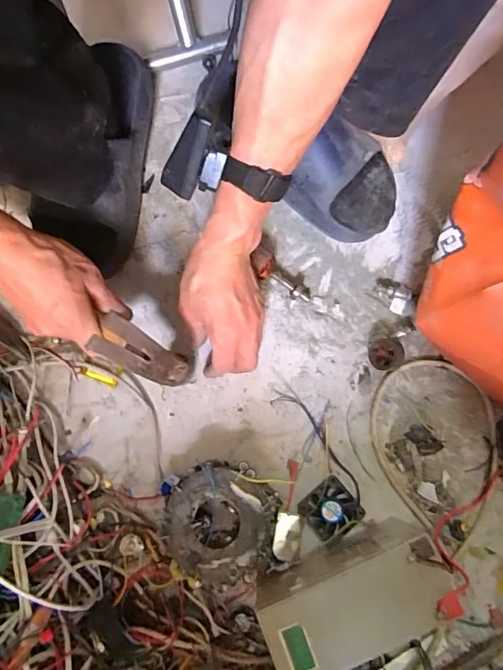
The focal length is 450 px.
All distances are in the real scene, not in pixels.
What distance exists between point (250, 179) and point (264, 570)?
34.1 centimetres

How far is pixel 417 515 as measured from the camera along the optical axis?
0.45 m

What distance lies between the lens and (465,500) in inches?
18.00

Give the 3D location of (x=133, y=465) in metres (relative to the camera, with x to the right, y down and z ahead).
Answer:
(-0.122, 0.135, 0.467)

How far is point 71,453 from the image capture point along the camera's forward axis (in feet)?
1.52

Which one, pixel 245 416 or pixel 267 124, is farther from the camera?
pixel 245 416

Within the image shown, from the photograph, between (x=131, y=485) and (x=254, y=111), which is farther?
(x=131, y=485)

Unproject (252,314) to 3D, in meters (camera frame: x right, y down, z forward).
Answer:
(0.001, -0.019, 0.414)

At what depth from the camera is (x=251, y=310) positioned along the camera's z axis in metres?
0.41

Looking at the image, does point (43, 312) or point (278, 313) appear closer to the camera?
point (43, 312)

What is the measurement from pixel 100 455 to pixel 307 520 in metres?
0.22

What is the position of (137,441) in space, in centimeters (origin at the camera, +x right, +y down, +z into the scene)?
(-12.0, 11.2, 47.5)

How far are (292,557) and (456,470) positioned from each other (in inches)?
7.52

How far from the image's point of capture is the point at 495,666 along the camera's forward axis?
42.1 cm

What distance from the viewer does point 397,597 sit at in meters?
0.35

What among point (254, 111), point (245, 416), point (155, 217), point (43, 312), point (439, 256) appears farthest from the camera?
point (155, 217)

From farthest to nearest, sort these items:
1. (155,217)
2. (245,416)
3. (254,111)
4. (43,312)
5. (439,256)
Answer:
(155,217) → (245,416) → (439,256) → (43,312) → (254,111)

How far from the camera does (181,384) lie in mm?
492

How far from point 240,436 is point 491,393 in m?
0.25

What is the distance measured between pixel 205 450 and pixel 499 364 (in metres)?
0.29

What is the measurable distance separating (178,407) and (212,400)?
0.123 feet

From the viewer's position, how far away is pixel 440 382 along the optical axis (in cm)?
49.2

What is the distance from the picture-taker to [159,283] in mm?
519
